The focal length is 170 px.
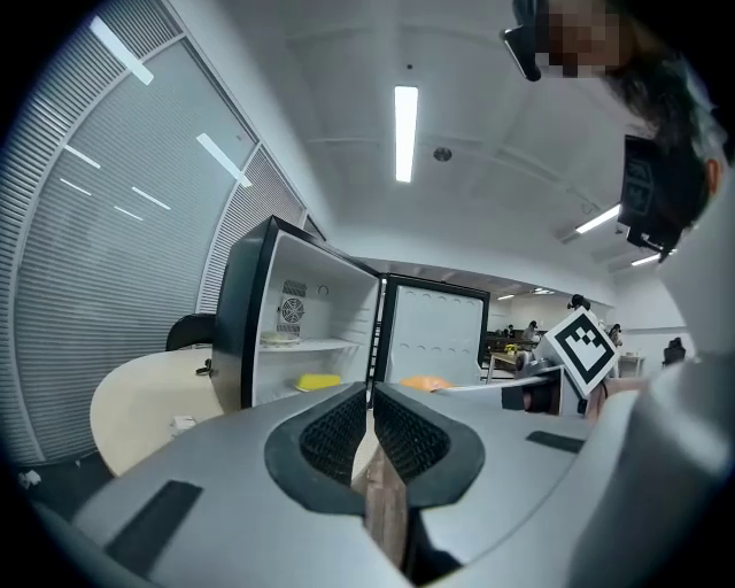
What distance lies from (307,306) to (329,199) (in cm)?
279.5

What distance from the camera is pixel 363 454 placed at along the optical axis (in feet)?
1.042

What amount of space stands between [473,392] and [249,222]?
1.755 meters

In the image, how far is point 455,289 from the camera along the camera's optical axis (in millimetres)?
583

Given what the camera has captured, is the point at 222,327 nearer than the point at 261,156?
Yes

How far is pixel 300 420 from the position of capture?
0.204 ft

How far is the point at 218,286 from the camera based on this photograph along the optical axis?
105.1cm

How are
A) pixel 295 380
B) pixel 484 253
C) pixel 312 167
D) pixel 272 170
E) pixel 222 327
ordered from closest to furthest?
pixel 222 327, pixel 295 380, pixel 272 170, pixel 312 167, pixel 484 253

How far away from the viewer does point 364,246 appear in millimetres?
3009

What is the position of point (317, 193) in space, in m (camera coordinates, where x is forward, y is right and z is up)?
(2.344, -0.772, 1.542)

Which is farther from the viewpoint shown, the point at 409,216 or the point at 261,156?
the point at 409,216

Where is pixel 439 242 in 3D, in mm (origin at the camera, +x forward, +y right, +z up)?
(2834, 1230, 918)

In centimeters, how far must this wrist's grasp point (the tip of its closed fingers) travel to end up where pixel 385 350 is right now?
44.9

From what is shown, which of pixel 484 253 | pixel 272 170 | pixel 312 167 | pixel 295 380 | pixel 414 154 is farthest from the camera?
pixel 484 253

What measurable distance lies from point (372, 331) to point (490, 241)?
326.6cm

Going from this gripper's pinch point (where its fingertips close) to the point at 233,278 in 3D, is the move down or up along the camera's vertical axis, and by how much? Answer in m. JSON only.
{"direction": "up", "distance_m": 0.095}

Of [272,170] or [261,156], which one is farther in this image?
[272,170]

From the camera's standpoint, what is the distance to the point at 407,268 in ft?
10.222

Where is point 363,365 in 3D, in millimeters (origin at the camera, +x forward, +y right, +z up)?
(556, -17, -236)

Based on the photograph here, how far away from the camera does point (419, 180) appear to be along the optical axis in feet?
8.673

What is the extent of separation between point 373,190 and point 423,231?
4.078 ft

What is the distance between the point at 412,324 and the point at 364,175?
305.8cm

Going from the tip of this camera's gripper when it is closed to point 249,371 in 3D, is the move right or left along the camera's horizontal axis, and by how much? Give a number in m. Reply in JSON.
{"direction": "left", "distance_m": 0.217}

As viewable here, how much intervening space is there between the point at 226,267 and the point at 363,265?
0.433 metres

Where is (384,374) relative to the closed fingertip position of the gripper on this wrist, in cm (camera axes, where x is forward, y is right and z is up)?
(41.9, 4.2, -20.4)

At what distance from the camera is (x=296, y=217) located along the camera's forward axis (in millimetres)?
1989

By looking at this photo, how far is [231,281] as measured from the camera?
0.369 metres
